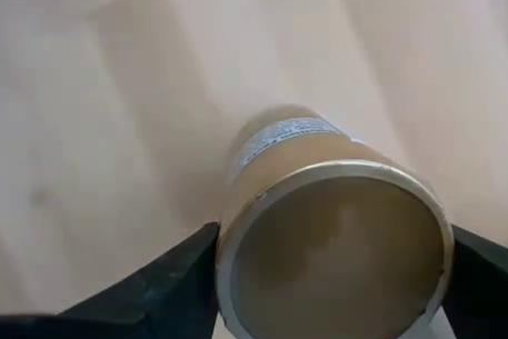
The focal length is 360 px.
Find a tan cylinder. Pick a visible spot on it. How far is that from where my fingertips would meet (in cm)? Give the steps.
Where the fingertips would meet: pixel (327, 239), depth ~ 10.9 cm
Tan cylinder: pixel (336, 245), depth ~ 8.5 cm
Ahead = object depth - fingertip depth = 8.5 - 10.9 = -2.4 cm
Right of the fingertips ~ 0.0 cm
Down from the fingertips ~ -0.3 cm
Total distance = sqrt(ahead**2 + right**2 + down**2) = sqrt((-2.4)**2 + 0.0**2 + (-0.3)**2) = 2.4 cm
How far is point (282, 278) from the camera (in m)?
0.085
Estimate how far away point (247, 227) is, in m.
0.079
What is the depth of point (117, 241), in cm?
20.4
